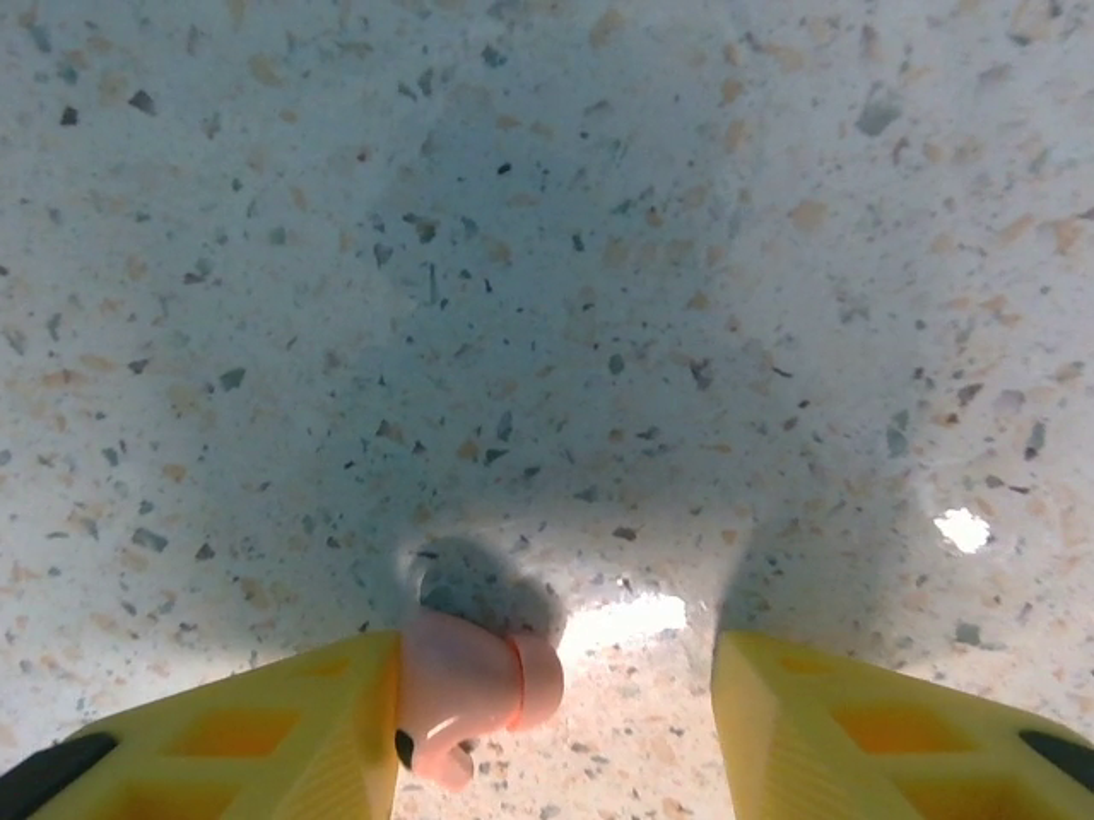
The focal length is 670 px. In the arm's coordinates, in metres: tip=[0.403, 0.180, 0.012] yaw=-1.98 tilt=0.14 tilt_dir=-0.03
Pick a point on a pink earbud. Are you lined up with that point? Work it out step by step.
Pink earbud: pixel (465, 685)
Going straight down, the gripper lands at: (559, 665)
Gap right in the image ≈ -0.012 m
Gap up in the image ≈ 0.002 m
Image right, in the arm's axes = (cos(yaw), sin(yaw)) = (cos(-1.98), sin(-1.98)) = (-0.398, -0.917)
Image up, in the arm's axes = (-sin(yaw), cos(yaw)) = (0.917, -0.398)
Move = gap right × image right + gap up × image up = -0.012 × (-0.398, -0.917) + 0.002 × (0.917, -0.398) = (0.007, 0.010) m
Goal = tip + move = (0.403, 0.180) + (0.007, 0.010) = (0.410, 0.190) m
Distance to move = √(0.007² + 0.010²) = 0.012 m
Lined up (within 0.02 m)? 0.012 < 0.02, so yes
